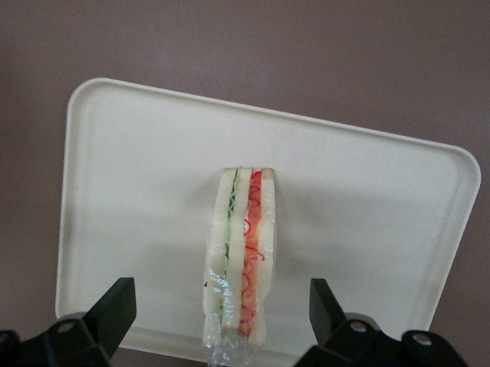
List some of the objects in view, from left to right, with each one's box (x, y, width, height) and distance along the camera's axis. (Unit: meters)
- white tray: [56, 79, 424, 287], 0.285 m
- wrapped sandwich: [203, 168, 72, 180], 0.209 m

